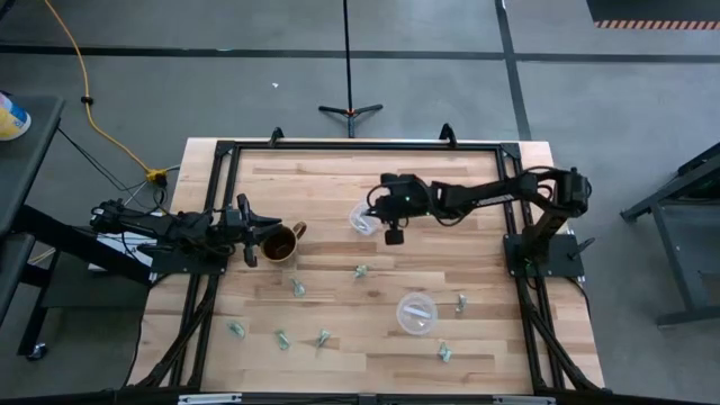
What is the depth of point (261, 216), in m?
0.888
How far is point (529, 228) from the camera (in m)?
0.918
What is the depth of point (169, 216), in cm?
86.2
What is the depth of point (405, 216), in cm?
91.8
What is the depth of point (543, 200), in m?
0.696
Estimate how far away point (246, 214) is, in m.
0.893
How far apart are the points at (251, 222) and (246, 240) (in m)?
0.063
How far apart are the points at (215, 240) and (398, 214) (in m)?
0.447
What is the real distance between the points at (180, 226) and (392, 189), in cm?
51.6
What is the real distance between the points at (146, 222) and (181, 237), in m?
0.120
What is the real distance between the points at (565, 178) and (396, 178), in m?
0.406
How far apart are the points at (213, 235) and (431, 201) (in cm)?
52.0
